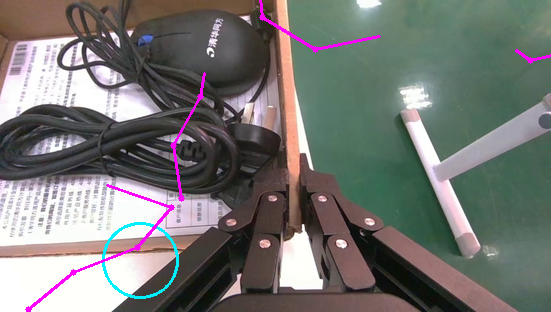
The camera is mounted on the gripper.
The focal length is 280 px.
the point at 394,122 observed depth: 86.7cm
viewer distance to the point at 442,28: 98.8cm
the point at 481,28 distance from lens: 100.0cm
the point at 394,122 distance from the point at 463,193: 28.0cm
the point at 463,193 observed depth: 80.7cm
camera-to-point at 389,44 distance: 95.3cm
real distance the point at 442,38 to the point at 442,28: 3.9cm
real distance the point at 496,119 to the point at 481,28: 35.9cm
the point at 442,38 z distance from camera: 97.7cm
